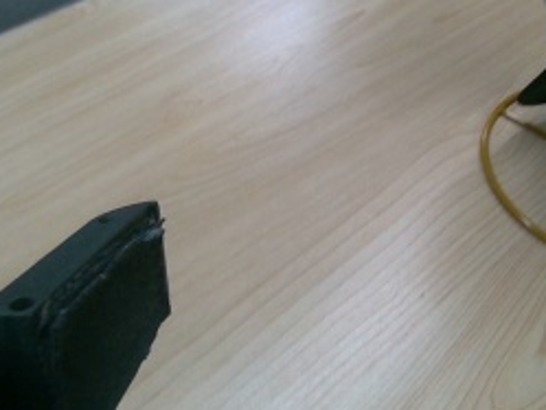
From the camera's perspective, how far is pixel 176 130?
1.175 ft

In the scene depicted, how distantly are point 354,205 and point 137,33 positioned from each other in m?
0.260

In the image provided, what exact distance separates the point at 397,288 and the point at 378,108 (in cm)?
14.5

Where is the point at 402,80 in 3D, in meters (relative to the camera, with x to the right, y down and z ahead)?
(0.103, -0.099, 0.365)

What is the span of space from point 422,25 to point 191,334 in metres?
0.317

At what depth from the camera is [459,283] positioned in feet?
0.876

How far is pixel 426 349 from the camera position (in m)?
0.250

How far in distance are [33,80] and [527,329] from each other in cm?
40.5

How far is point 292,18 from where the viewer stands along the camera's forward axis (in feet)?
1.384

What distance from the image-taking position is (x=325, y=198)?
0.311 meters

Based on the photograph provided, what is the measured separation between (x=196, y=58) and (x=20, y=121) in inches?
5.56

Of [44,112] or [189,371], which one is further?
[44,112]

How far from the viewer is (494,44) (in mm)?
380

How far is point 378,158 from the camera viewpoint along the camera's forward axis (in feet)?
1.063

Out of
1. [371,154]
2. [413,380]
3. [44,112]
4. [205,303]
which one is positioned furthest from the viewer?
[44,112]

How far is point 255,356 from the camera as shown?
0.852ft

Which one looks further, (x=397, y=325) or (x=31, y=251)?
(x=31, y=251)

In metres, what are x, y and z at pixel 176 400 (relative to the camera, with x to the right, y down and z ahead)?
(-0.048, 0.100, 0.253)

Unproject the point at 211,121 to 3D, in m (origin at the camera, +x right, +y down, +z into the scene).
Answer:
(-0.044, -0.062, 0.360)

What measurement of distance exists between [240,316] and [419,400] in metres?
0.106

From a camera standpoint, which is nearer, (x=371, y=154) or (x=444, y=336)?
(x=444, y=336)

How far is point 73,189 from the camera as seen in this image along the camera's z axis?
337 mm

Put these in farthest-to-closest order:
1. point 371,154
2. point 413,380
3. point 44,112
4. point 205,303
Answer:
point 44,112 > point 371,154 > point 205,303 > point 413,380
